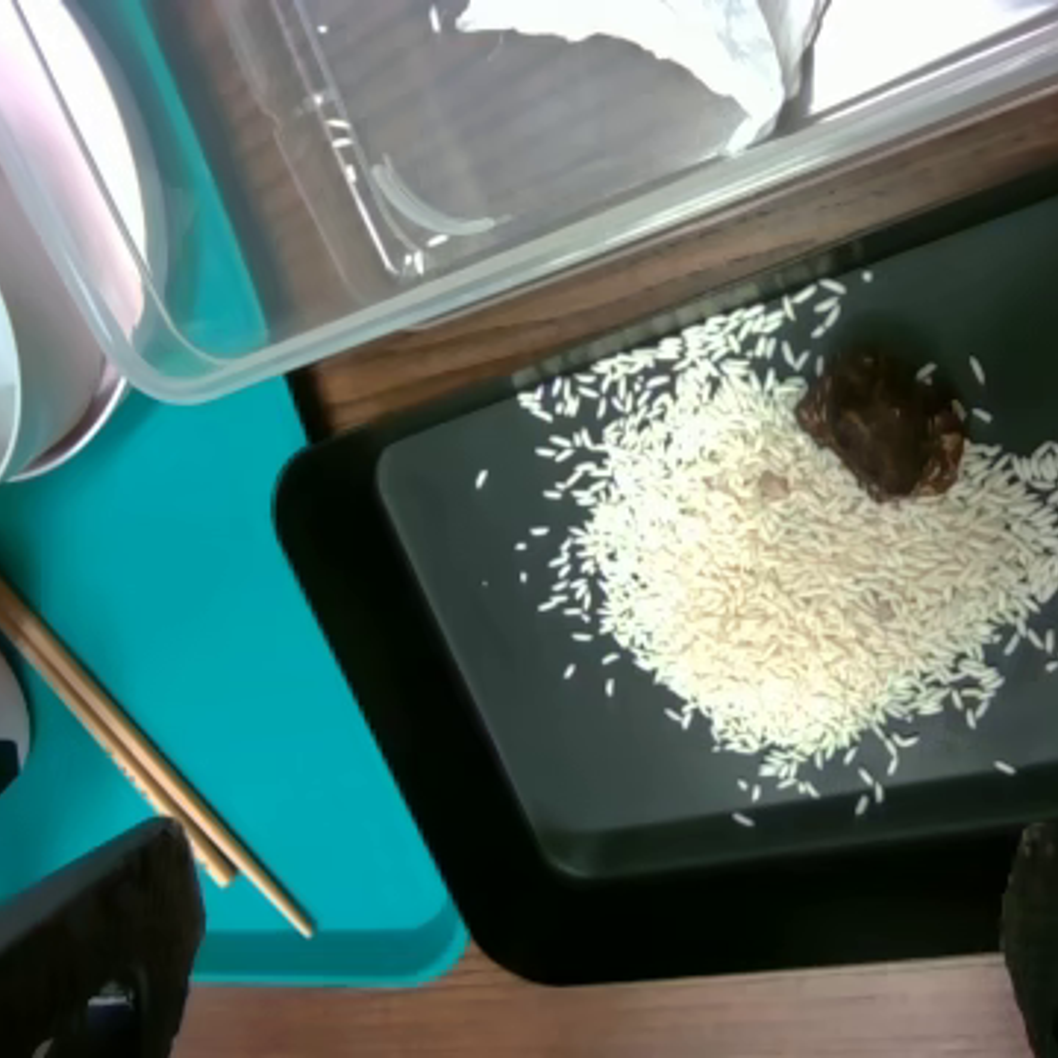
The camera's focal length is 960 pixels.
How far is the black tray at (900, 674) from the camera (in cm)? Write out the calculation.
Actual size ≈ 19.1 cm
Opposite edges: (821, 254), (953, 950)
Apparent size = √((953 − 821)² + (950 − 254)²) = 708 px
Distance = focal length × actual size ÷ apparent size = 960 × 19.1 ÷ 708 = 25.9 cm
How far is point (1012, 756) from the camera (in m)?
0.271
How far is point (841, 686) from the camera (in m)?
0.280
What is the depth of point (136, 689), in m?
0.375
